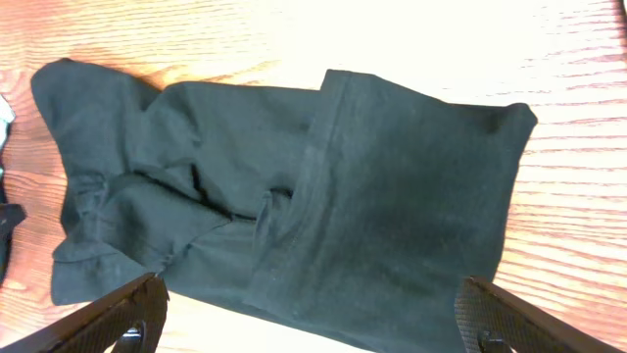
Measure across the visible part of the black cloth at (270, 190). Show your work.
Physical size ≈ 21.4 cm
Opposite edges: (252, 314), (285, 89)
Size in the image = √((285 - 252)² + (314 - 89)²) = 227 px
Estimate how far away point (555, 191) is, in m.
0.209
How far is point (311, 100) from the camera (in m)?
0.258
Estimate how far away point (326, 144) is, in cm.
25.9
